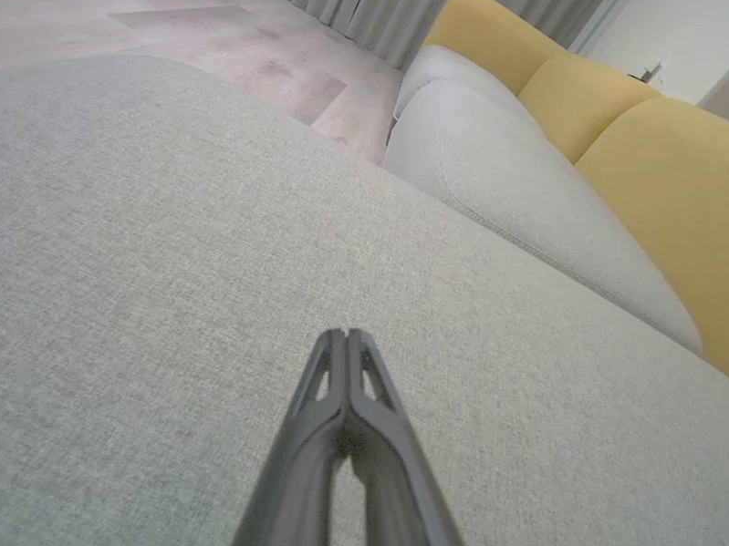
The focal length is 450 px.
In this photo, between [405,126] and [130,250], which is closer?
[130,250]

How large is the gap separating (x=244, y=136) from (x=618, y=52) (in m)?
2.872

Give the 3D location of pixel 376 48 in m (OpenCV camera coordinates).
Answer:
(0.083, -1.670, 3.450)

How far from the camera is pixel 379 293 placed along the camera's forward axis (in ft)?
0.839

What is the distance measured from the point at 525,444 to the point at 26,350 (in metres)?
0.221

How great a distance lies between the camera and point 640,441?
0.893 feet

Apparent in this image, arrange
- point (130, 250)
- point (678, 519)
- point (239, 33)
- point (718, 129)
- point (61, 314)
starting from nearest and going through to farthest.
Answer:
1. point (61, 314)
2. point (130, 250)
3. point (678, 519)
4. point (718, 129)
5. point (239, 33)

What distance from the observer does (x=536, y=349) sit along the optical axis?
29.4 centimetres

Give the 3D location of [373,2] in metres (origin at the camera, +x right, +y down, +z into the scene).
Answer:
(0.060, -1.928, 3.304)

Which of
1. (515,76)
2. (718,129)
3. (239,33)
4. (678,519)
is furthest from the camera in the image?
(515,76)

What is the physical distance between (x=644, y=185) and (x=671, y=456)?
1.114 metres

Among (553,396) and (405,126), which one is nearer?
(553,396)

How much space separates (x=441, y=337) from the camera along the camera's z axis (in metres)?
0.253

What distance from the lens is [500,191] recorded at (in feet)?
2.260

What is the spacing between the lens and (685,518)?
9.46 inches

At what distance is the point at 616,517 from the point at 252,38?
7.465ft

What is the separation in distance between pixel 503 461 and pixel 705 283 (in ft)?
2.881

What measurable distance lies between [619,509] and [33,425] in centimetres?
26.2

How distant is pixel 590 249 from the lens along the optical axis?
707 millimetres

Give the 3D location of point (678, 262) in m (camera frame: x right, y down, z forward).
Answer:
(0.653, -0.020, 0.945)

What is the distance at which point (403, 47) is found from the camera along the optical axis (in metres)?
3.430

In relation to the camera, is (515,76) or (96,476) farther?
(515,76)

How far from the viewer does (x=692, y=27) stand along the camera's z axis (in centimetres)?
197.2
